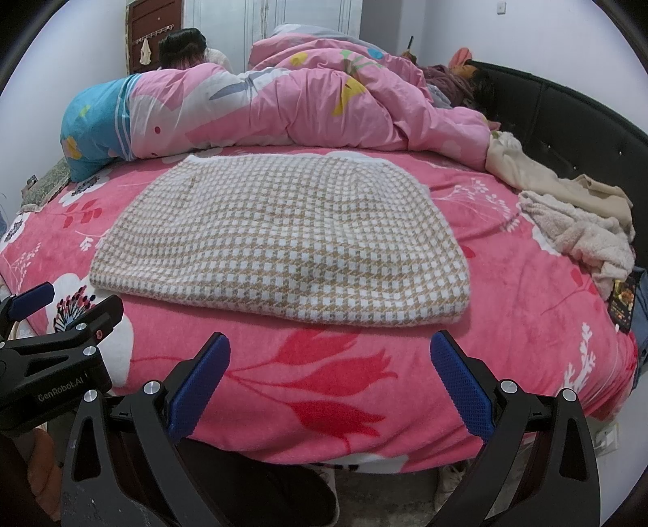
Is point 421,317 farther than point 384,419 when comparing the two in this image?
Yes

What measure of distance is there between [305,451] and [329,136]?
0.59 m

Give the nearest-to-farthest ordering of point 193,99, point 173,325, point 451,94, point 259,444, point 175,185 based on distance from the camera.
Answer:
point 259,444 → point 173,325 → point 175,185 → point 193,99 → point 451,94

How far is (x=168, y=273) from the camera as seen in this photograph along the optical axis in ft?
0.79

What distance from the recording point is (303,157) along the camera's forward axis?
0.36 metres

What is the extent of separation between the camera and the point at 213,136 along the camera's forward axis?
0.50 metres

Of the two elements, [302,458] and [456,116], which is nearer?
[302,458]

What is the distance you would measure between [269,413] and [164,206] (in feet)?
0.99

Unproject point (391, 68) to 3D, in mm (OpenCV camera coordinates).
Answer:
(192, -616, 572)

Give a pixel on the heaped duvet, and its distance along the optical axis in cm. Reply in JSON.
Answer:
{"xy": [304, 110], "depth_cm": 48.7}

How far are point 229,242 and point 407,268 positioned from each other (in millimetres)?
186

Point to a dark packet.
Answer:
(623, 299)

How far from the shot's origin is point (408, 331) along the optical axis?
23.0cm

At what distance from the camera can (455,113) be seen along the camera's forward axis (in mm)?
585

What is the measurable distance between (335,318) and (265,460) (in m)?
0.16

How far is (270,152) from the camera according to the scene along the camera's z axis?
1.730 feet

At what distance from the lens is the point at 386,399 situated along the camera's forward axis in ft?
0.63

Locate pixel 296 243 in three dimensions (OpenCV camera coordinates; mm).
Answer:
(-33, -23, 242)

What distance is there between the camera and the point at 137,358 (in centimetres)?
19.1
